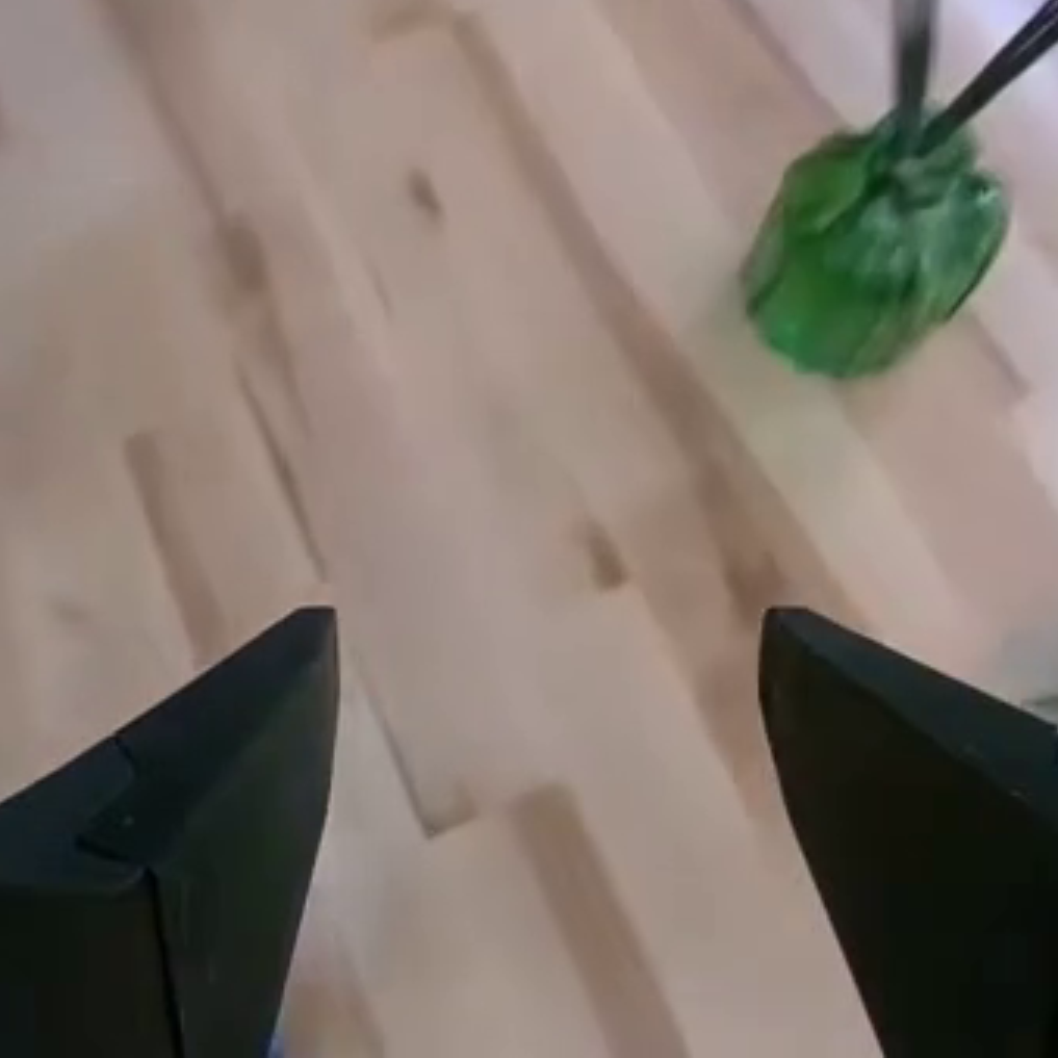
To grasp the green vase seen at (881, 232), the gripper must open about 7.9 centimetres.
